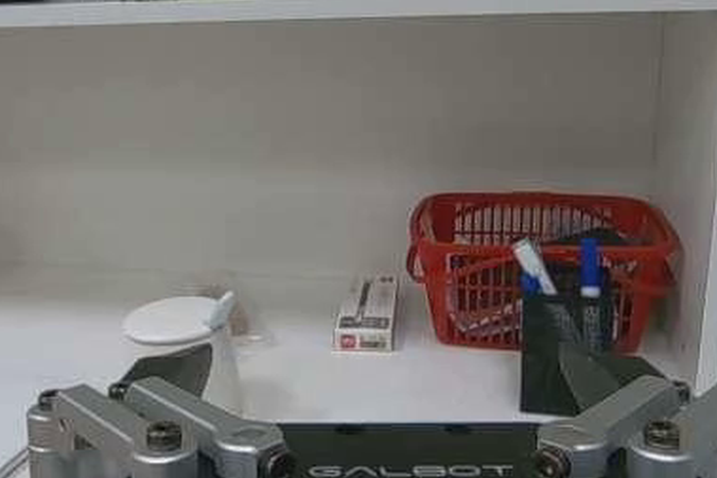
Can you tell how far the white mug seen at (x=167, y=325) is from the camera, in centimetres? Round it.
59 centimeters
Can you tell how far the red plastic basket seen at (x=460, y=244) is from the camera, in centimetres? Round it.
69 centimeters
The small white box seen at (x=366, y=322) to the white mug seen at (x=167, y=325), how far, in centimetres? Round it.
23 centimeters
